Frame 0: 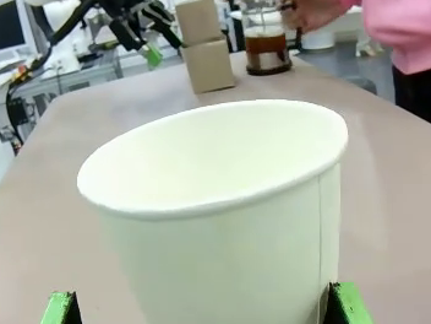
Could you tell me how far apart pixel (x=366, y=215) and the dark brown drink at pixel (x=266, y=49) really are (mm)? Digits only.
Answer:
543
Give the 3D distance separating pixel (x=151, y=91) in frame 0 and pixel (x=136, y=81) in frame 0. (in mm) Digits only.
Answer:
139
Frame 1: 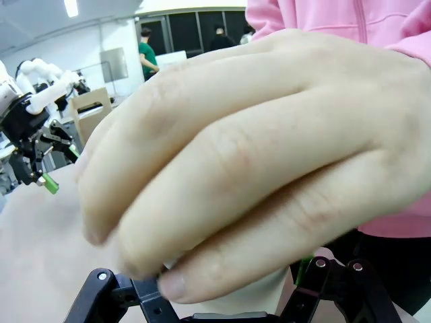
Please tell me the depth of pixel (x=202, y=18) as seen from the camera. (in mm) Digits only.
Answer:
5489
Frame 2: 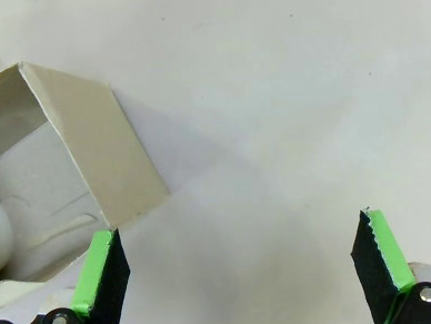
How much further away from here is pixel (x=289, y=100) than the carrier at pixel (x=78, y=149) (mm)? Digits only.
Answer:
67
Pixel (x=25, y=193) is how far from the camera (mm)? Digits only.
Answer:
265
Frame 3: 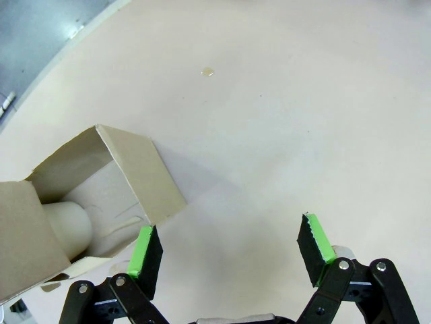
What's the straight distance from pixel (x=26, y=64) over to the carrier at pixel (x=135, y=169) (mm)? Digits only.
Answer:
2066
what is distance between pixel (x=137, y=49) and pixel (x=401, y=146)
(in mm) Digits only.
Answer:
326
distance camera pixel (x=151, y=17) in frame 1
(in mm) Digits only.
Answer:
5140
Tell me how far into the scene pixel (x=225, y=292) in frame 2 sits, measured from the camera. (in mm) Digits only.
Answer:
245
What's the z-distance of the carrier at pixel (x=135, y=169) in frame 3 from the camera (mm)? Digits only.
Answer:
179
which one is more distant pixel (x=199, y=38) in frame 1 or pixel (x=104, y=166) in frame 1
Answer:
pixel (x=199, y=38) in frame 1
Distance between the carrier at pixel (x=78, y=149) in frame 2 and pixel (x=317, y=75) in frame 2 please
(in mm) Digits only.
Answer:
144
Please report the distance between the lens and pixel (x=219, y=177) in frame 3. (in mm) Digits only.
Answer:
242
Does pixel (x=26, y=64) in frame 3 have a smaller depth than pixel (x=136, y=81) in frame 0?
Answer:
No.
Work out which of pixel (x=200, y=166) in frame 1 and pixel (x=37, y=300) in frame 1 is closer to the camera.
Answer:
pixel (x=200, y=166) in frame 1
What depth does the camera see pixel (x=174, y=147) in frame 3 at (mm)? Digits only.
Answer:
251
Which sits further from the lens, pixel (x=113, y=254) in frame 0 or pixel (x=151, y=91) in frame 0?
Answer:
pixel (x=151, y=91) in frame 0
